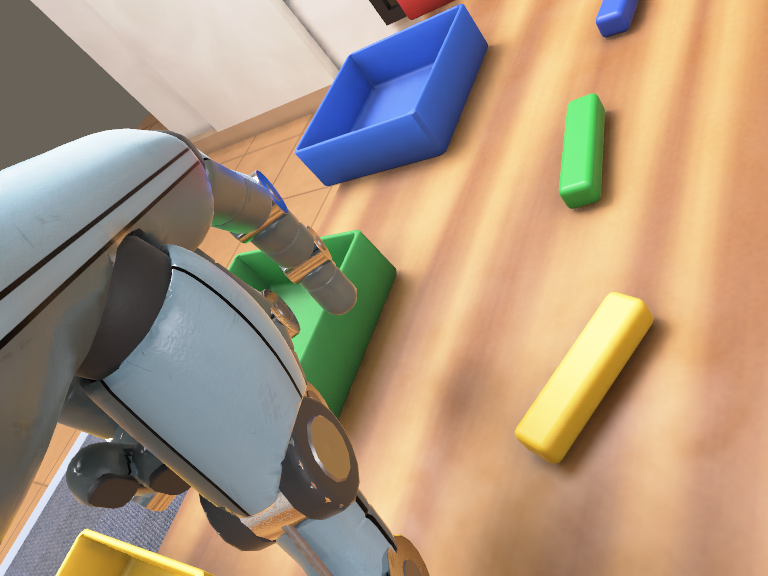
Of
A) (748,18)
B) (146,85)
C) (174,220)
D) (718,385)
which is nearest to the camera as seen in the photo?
(174,220)

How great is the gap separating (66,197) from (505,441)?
0.572 ft

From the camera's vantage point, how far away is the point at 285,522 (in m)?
0.119

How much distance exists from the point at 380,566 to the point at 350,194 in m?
0.300

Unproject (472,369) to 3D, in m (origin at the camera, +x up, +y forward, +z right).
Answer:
(-0.032, 0.259, 0.035)

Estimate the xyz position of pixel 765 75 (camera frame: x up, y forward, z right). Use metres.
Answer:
(0.085, 0.259, 0.152)

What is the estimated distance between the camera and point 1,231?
0.081 metres

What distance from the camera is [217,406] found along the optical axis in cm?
10.6

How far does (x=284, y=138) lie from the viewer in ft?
9.312

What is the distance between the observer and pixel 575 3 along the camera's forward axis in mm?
382

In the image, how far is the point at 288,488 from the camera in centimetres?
11.5

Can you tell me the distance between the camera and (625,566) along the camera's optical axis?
0.181 m

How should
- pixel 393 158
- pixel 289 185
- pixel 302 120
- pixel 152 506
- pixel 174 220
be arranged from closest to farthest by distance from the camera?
pixel 174 220
pixel 152 506
pixel 393 158
pixel 289 185
pixel 302 120

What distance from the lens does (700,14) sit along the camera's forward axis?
307 mm

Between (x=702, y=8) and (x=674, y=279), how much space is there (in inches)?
6.33

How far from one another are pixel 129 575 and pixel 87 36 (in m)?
3.253

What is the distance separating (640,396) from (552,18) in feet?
0.871

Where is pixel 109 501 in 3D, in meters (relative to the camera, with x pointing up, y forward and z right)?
(-0.047, 0.143, -0.060)

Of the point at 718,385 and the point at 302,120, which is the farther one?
the point at 302,120

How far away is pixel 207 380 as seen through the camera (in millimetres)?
105

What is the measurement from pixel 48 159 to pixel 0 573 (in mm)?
2388

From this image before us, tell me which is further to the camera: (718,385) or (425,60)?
(425,60)
